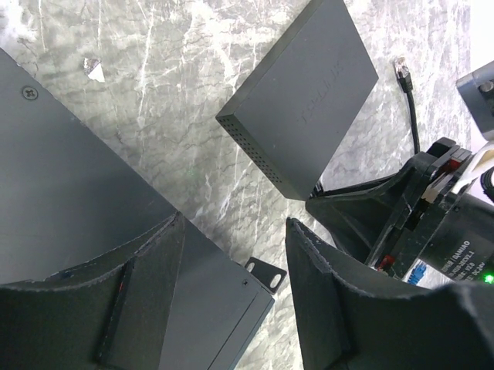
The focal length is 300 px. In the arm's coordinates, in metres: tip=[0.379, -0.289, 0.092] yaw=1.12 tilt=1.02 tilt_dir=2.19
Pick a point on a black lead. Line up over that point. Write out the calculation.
Black lead: pixel (401, 68)
Where the gripper would land: (170, 208)
Offset right in the image: about 0.302 m
Offset up in the image: about 0.162 m
Image right, in the arm's axes = (cos(yaw), sin(yaw)) = (cos(1.12), sin(1.12)) = (0.436, 0.900)
Image up, in the arm's axes = (-sin(yaw), cos(yaw)) = (-0.900, 0.436)
Move = offset right * image right + offset up * image up = 0.302 * (0.436, 0.900) + 0.162 * (-0.900, 0.436) = (-0.014, 0.342) m
Target = tip + move = (0.379, -0.289) + (-0.014, 0.342) = (0.365, 0.053) m
Length of the move = sqrt((-0.014)^2 + 0.342^2) = 0.342 m
Lined up before the move (within 0.02 m)? 0.342 >= 0.02, so no
